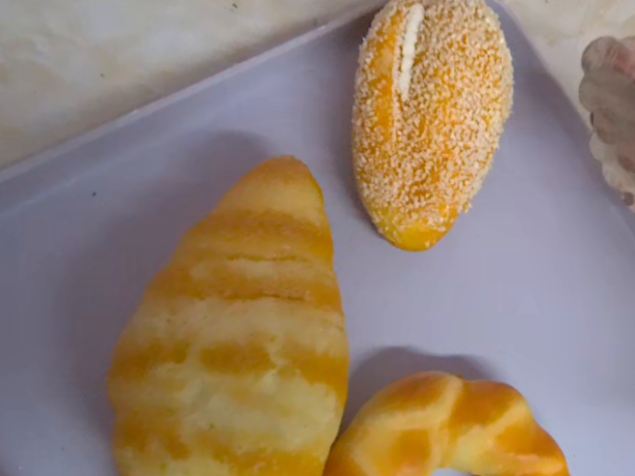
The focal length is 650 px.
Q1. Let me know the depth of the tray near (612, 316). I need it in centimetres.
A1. The depth is 29.2 centimetres.

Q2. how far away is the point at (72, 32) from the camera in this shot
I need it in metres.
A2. Roughly 0.267 metres.

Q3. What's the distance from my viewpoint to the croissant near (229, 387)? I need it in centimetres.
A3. That's 19.5 centimetres.

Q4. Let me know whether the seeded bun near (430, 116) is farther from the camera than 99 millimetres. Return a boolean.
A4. true

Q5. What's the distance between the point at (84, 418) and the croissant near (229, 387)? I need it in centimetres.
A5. That's roughly 5.8 centimetres.

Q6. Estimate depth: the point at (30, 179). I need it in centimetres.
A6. 24.1 centimetres.

